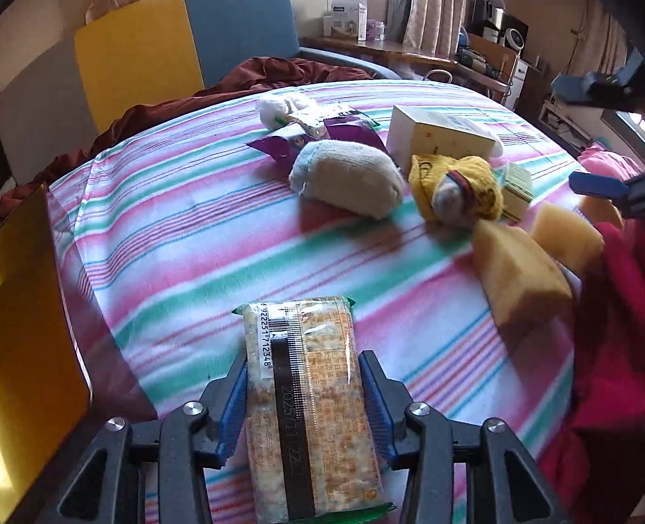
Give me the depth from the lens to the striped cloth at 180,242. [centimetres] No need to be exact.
17
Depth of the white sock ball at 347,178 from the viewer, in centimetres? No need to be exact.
18
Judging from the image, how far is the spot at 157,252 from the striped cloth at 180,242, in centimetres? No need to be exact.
2
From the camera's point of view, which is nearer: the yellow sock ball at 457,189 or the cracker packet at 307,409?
cracker packet
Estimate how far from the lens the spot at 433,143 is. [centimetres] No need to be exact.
21
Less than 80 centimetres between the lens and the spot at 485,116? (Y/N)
Y
